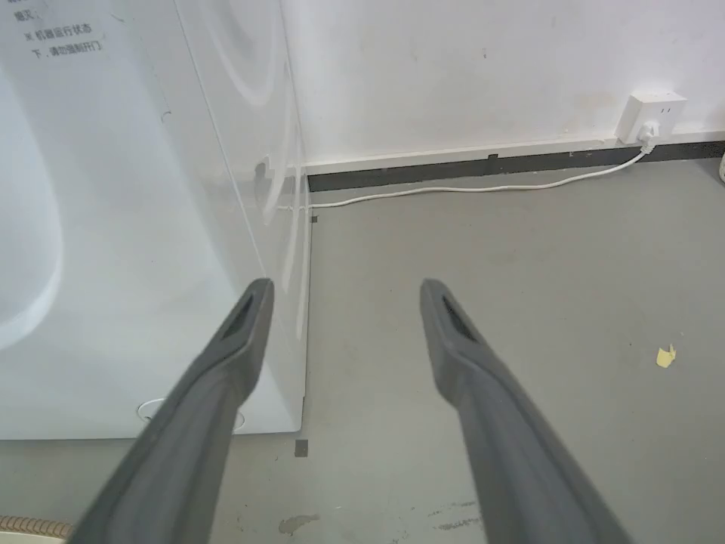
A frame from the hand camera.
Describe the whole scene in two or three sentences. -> A large glossy white appliance, which looks like a washing machine, stands on a grey floor at the left, next to a white wall. A white cord runs along the base of the wall to a plug in a socket at the right, and a small yellow scrap lies on the floor. Two dark grey gripper fingers reach in from the bottom of the view.
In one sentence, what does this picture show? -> The picture shows a robot gripper's two grey fingers over a grey floor, with a white appliance on the left and a cord plugged into a wall socket on the right.
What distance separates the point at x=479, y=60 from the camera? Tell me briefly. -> The point at x=479, y=60 sits 0.649 m from the camera.
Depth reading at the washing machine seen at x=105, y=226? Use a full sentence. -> The camera depth at the washing machine seen at x=105, y=226 is 0.196 m.
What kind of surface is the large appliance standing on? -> A plain grey floor
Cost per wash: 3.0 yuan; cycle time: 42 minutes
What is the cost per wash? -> 3.0 yuan
